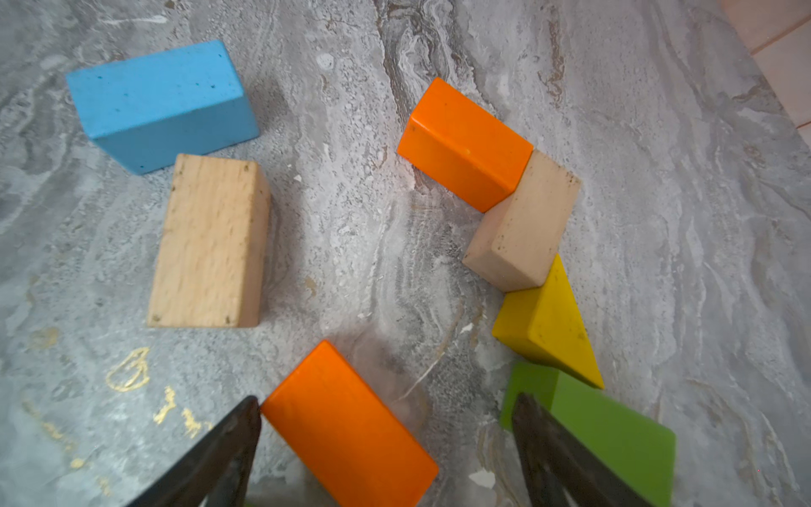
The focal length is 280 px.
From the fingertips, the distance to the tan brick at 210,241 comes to 8.4 cm.
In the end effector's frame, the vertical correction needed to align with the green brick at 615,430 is 2.6 cm down.
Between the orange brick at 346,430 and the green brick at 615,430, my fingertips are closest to the orange brick.
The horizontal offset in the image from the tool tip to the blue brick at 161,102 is 8.9 cm to the left.
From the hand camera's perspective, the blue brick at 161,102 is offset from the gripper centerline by 8.6 cm up.
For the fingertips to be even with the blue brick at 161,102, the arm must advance 5.8 cm.
